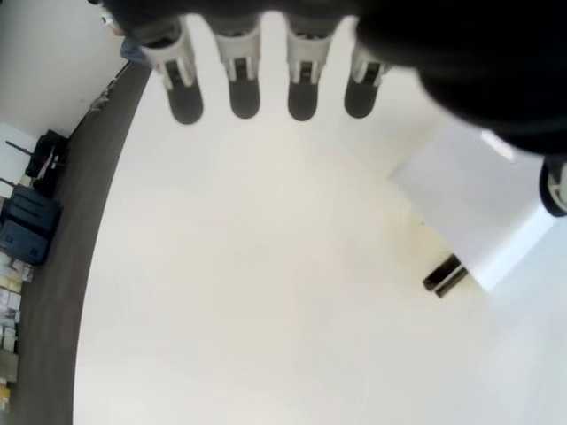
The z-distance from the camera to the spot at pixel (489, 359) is 4 in.
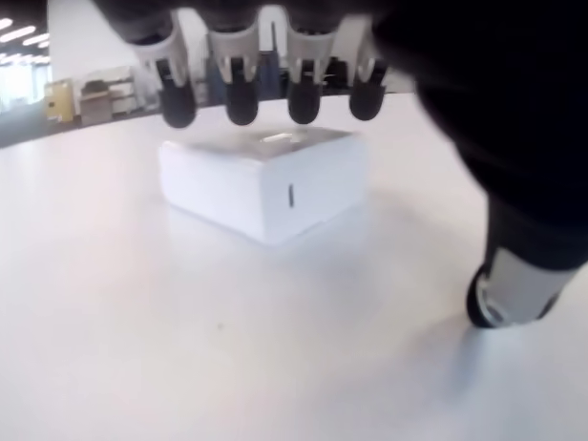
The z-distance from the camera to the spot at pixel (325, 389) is 3 in.
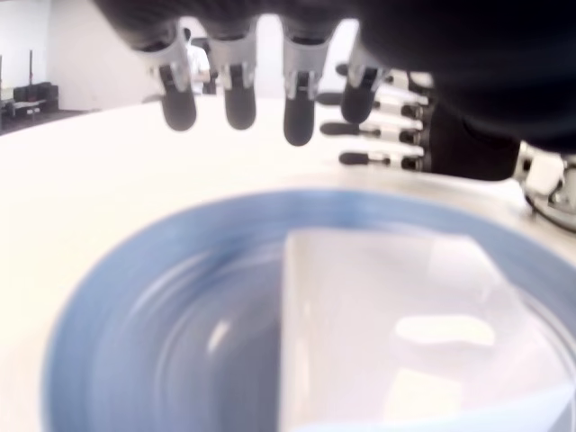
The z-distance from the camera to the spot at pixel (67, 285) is 5 in.
